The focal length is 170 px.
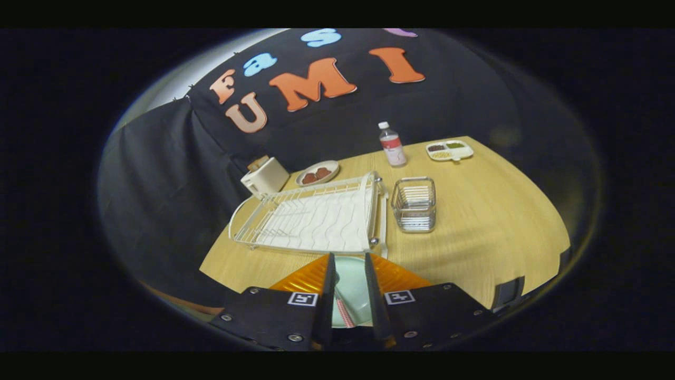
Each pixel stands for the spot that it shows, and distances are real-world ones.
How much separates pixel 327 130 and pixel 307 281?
2.435 feet

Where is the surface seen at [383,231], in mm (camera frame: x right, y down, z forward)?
(84, 84, 347)

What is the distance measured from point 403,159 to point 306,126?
482 mm

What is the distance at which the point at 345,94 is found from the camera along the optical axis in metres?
0.596

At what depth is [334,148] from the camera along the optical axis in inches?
30.37

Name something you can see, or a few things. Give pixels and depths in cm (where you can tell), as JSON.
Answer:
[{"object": "pale green plate", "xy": [352, 285], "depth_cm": 27.4}, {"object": "white wire dish rack", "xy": [317, 190]}, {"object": "wooden table", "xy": [490, 221]}, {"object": "red-and-white striped handle", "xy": [345, 312]}, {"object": "wire basket", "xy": [414, 205]}, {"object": "cream toaster", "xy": [265, 176], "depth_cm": 67.2}]

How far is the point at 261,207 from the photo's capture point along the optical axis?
1.837 feet

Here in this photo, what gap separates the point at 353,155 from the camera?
76.8cm

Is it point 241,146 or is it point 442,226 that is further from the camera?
point 241,146

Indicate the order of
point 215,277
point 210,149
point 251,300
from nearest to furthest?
point 251,300
point 215,277
point 210,149

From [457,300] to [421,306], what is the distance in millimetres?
22

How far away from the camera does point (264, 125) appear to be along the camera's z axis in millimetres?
758

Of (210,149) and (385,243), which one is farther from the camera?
(210,149)

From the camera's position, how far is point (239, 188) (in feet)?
3.208

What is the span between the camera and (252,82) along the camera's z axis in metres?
0.588

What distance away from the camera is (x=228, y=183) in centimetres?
92.2

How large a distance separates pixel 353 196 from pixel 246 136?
770 millimetres

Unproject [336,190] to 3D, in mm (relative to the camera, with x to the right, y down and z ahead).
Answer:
(-19, -22, 545)
